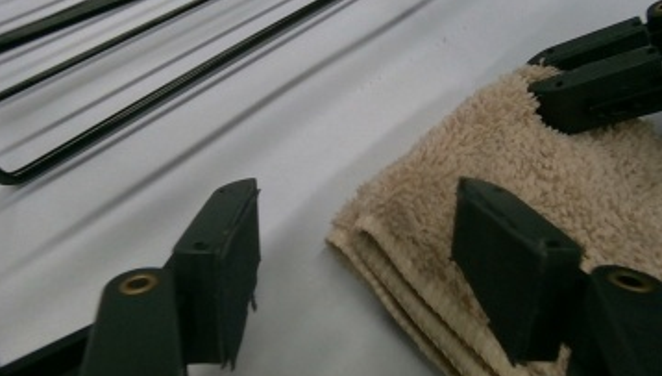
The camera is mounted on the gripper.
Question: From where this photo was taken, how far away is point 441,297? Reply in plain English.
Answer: Somewhere near 0.09 meters.

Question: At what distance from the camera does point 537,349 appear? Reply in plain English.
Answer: Around 0.07 meters.

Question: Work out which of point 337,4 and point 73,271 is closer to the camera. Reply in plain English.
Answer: The nearer one is point 73,271.

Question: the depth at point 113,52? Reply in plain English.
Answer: It's roughly 0.15 meters from the lens.

